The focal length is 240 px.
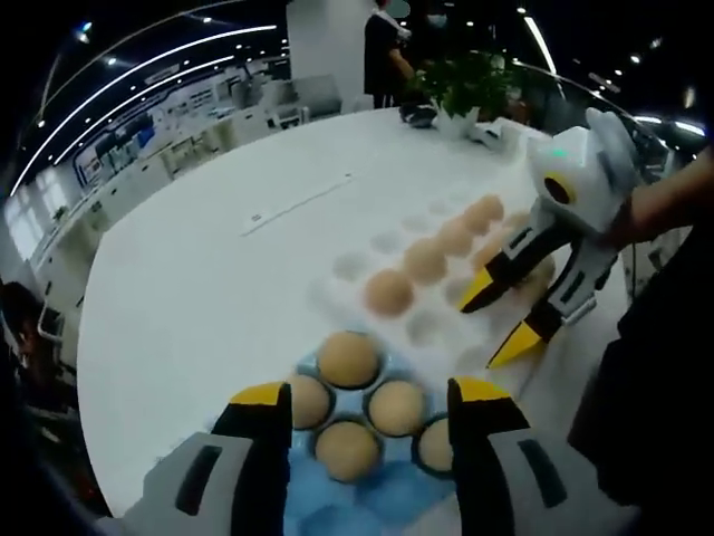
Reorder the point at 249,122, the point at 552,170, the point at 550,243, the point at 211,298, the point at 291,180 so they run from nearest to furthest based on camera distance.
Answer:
the point at 552,170, the point at 550,243, the point at 211,298, the point at 291,180, the point at 249,122

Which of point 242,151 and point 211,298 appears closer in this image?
point 211,298

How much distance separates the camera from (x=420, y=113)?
0.72m

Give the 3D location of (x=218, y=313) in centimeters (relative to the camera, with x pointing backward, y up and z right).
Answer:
(-23.9, -4.8, -17.3)

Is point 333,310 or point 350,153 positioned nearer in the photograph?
point 333,310

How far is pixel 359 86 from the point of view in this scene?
2.00 m

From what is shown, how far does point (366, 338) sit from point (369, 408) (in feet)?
0.17

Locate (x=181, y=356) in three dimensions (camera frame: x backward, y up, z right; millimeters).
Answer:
(-198, -96, -209)

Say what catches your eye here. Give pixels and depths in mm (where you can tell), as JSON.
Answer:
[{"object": "round white table", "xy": [201, 257], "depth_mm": 309}, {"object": "potted plant", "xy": [474, 78]}, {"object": "white egg tray", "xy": [357, 266], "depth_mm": 242}, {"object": "blue tray", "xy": [379, 491]}, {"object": "thin strip", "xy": [296, 204], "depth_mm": 385}]

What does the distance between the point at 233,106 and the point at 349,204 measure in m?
3.23

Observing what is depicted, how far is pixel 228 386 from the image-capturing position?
18.1 cm

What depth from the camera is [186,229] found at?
0.37 meters

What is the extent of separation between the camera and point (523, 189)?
0.43 meters

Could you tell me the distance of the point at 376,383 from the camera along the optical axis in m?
0.16

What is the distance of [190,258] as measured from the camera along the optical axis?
309 mm

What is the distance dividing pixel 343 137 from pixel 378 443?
0.76 m

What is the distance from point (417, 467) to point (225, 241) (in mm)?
378

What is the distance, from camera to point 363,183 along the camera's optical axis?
1.402ft
